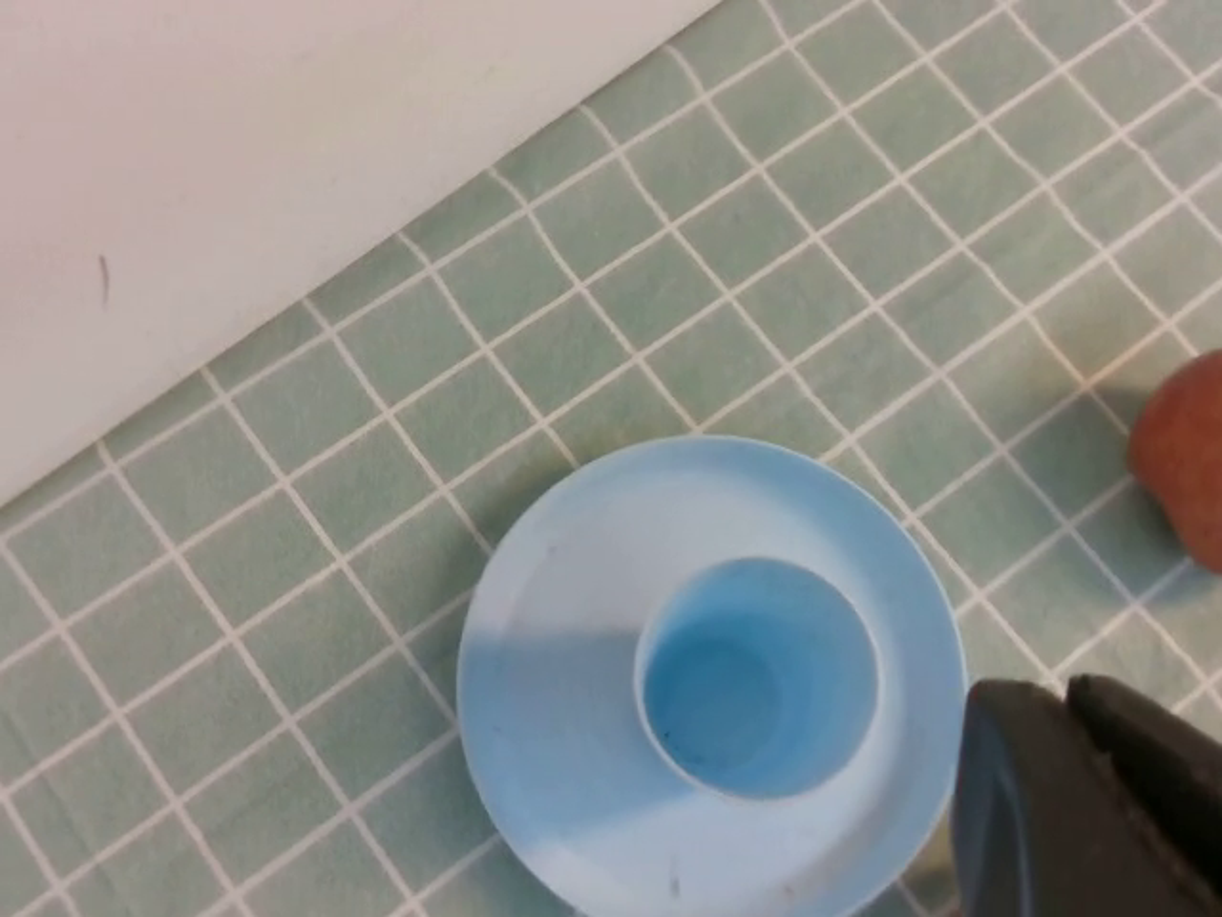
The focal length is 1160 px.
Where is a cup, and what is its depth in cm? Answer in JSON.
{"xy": [755, 681], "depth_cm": 47.0}
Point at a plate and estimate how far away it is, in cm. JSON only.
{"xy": [545, 669], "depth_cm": 47.5}
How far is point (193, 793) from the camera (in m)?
0.465
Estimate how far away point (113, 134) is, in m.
0.353
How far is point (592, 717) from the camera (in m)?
0.469
